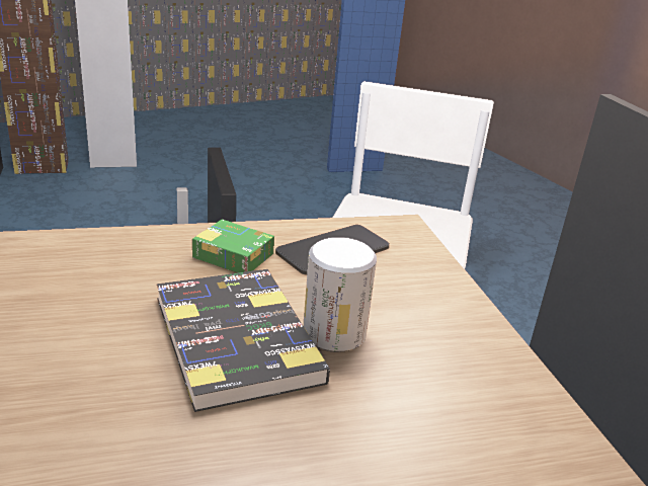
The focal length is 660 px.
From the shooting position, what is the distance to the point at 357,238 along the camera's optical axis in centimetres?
97.1

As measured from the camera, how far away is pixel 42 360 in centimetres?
69.0

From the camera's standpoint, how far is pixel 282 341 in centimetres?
71.7

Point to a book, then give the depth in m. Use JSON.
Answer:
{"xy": [238, 339], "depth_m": 0.714}

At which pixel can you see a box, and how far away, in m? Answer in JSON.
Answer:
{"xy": [233, 246], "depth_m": 0.875}

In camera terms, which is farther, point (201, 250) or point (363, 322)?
point (201, 250)

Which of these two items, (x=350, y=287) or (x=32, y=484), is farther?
(x=350, y=287)

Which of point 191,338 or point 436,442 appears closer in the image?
point 436,442

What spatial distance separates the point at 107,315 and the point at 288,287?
223 millimetres

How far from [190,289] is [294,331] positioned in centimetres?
14.5

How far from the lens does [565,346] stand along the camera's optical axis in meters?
1.196

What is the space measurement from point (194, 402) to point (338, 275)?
0.626 ft

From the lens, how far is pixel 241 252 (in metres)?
0.862

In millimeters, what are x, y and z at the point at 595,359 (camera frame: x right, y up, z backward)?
(457, -197, -1116)

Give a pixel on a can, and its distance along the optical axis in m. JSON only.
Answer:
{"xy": [338, 294], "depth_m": 0.702}

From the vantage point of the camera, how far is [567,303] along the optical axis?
118.4 cm

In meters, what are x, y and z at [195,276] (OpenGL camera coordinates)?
(-0.165, -0.044, -0.858)

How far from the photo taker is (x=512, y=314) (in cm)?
256.8

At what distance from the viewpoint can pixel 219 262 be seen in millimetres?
881

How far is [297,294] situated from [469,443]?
298 mm
